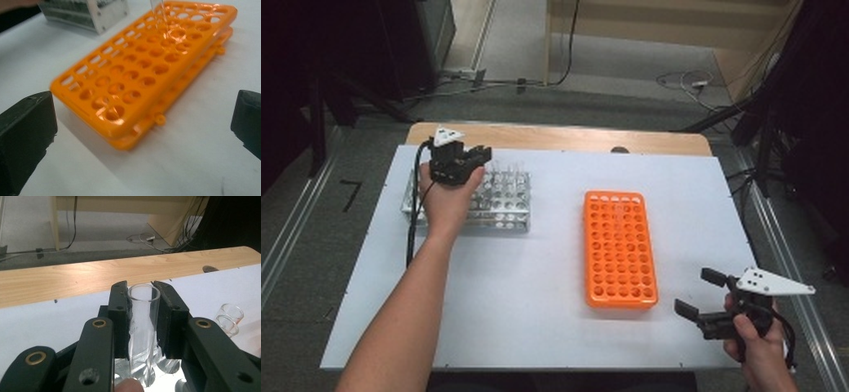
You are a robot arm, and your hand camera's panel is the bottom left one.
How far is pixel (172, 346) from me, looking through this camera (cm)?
The camera is 8.5 cm from pixel (172, 346).
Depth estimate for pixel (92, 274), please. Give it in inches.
Around 12.8 in.
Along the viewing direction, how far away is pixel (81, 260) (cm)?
Close to 142.8 cm.
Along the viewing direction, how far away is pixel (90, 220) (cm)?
About 198.8 cm.
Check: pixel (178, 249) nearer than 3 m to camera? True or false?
True.
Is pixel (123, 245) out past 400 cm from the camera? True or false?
False.
